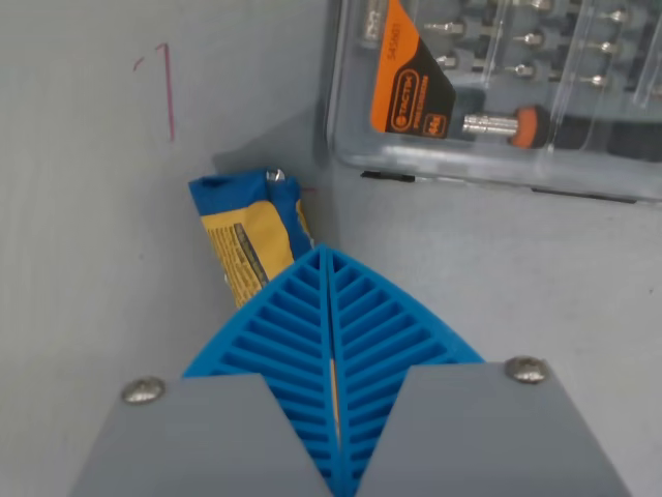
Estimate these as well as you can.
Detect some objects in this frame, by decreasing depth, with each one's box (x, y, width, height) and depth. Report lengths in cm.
- blue and yellow packet: [189, 170, 124, 138]; 20.4 cm
- clear plastic screwdriver set: [327, 0, 335, 201]; 19.8 cm

